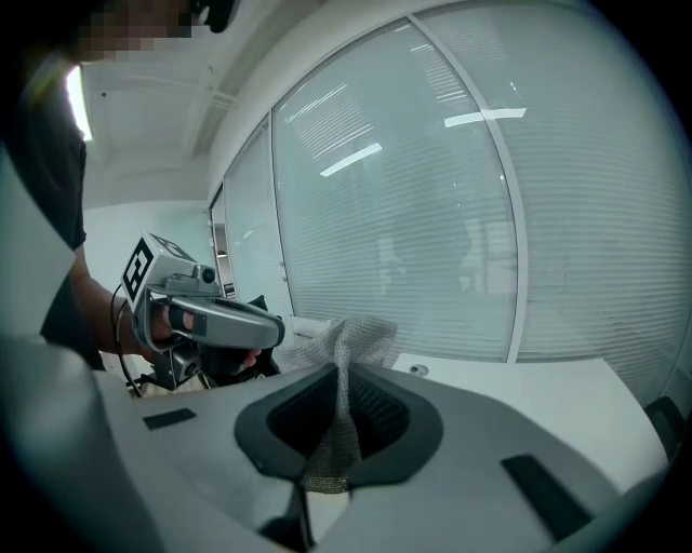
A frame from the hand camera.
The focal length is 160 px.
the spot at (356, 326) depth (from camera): 116 millimetres
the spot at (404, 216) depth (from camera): 515 millimetres
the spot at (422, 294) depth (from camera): 535 millimetres
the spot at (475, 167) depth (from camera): 353 millimetres
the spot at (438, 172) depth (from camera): 420 millimetres
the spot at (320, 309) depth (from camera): 827 millimetres
